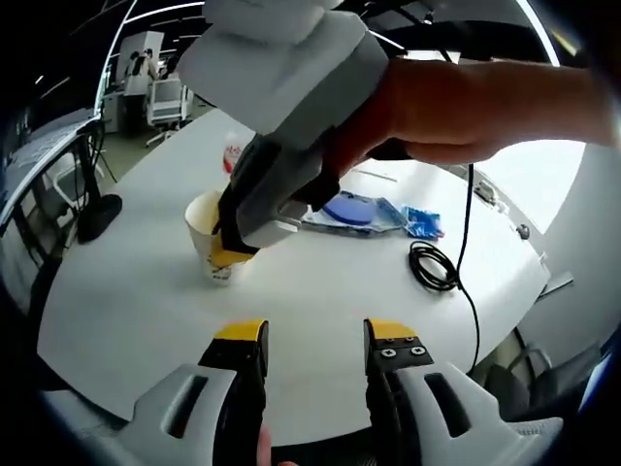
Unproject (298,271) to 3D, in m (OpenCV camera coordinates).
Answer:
(-0.022, 0.048, 0.243)

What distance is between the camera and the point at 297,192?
9.7 centimetres

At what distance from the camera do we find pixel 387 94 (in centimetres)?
6.5

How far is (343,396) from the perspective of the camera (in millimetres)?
142

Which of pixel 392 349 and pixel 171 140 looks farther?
pixel 171 140

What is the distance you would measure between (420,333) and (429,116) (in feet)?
0.81

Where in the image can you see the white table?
(136,292)

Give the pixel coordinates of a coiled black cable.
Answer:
(433, 267)

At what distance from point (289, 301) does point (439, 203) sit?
638mm

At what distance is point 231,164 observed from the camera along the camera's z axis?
24.2 cm

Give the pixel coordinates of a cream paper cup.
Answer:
(207, 218)

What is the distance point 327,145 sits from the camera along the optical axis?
7.9cm

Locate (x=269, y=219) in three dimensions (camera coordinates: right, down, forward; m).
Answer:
(-0.024, -0.006, 0.100)

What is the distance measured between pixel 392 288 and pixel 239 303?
0.20m

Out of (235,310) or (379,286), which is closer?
(235,310)

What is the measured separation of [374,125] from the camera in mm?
73

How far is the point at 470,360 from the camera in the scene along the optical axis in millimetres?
188

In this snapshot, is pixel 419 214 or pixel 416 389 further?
pixel 419 214

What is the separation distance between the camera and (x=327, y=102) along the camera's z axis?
6.3 centimetres

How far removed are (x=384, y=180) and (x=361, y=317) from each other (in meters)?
0.48
